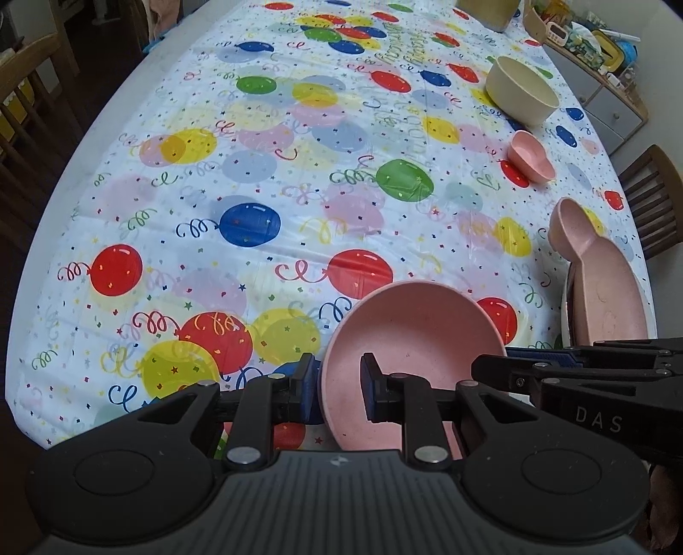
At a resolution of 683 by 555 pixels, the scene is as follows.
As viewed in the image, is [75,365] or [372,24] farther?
[372,24]

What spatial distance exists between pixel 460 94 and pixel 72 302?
0.477 m

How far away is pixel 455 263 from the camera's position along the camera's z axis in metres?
0.247

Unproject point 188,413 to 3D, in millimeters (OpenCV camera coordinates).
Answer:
(-39, 34, 72)

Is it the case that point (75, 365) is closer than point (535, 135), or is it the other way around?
point (75, 365)

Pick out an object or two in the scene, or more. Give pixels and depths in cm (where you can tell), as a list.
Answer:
- cream container (487, 13)
- balloon-print cloth (255, 192): 24.0 cm
- cluttered cabinet (605, 64)
- round pink bowl (409, 341): 19.1 cm

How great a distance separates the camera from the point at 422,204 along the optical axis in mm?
263

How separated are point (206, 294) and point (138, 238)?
0.075 m

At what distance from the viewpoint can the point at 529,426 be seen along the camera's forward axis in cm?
6.2

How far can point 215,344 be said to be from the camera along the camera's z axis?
0.196m

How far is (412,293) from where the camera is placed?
0.178 meters

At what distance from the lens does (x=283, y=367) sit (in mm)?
199

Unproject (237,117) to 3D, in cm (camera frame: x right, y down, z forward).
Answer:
(-9.5, -15.9, 26.5)

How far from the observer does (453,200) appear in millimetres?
271

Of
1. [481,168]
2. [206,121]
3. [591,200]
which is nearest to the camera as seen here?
[206,121]

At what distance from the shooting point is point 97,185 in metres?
0.215

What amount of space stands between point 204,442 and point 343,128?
0.933ft

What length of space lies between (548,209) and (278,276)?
305mm
